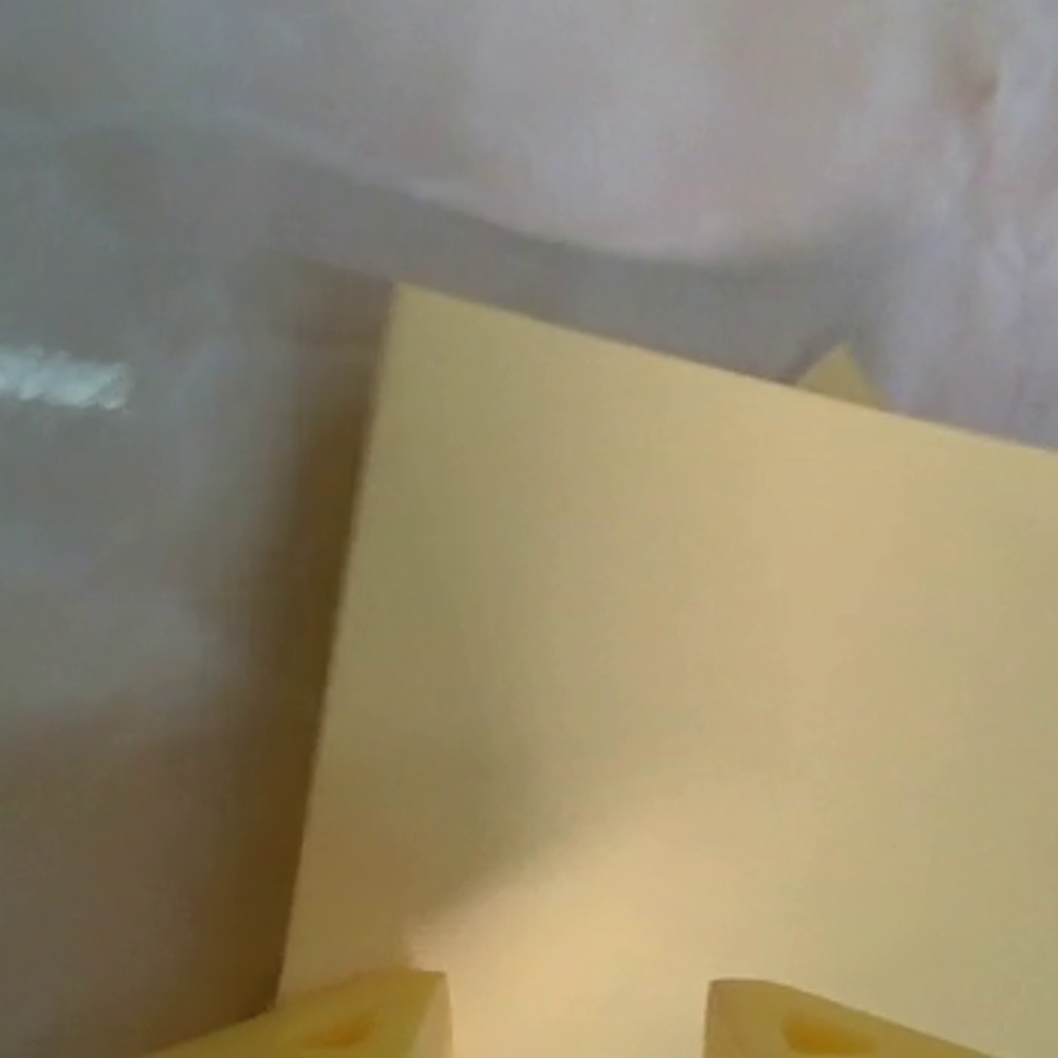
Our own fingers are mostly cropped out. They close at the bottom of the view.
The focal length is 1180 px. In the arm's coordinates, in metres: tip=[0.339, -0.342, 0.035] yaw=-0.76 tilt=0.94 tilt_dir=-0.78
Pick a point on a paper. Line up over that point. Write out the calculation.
Paper: at (732, 678)
Where the gripper would land: (502, 986)
Offset right in the picture ≈ 0.026 m
Offset up in the picture ≈ 0.019 m
Picture right, in the arm's axes = (cos(yaw), sin(yaw)) = (cos(-0.76), sin(-0.76)) = (0.725, -0.689)
Picture up, in the arm's axes = (-sin(yaw), cos(yaw)) = (0.689, 0.725)
Move = offset right * picture right + offset up * picture up = 0.026 * (0.725, -0.689) + 0.019 * (0.689, 0.725) = (0.032, -0.004) m
Goal = tip + move = (0.339, -0.342) + (0.032, -0.004) = (0.371, -0.346) m
Length of the move = sqrt(0.032^2 + (-0.004)^2) = 0.032 m
Lined up before moving (within 0.02 m)? 0.032 >= 0.02, so no
